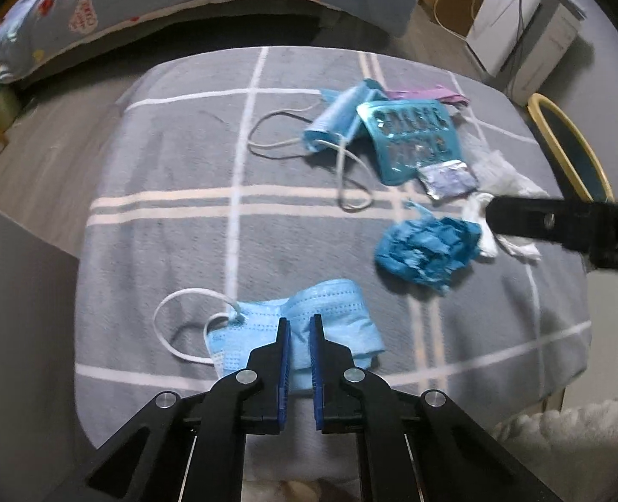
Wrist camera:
Depth estimate for the surface at (x=265, y=375), please. Answer: 77 mm
What's the camera-distance offset of the surface at (x=221, y=42) beyond the surface at (x=326, y=68)? Answer: 365 mm
How far away from the viewer does the surface at (x=374, y=162) sit? Answer: 193 mm
What is the depth value of the surface at (x=198, y=110)? Answer: 196 mm
Tell me how far into the scene the surface at (x=217, y=189) sits, measured from the camera. Answer: 171 mm
